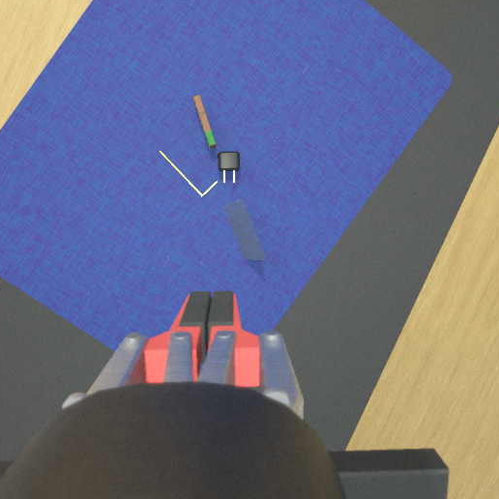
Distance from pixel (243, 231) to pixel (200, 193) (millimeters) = 77 mm
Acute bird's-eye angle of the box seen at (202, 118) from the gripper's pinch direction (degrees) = 73°
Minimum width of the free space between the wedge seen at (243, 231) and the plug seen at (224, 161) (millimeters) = 22 mm
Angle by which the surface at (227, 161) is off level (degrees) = 0°
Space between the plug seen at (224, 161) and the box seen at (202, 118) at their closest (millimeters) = 9 mm
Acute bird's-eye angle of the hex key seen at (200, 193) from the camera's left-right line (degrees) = 47°
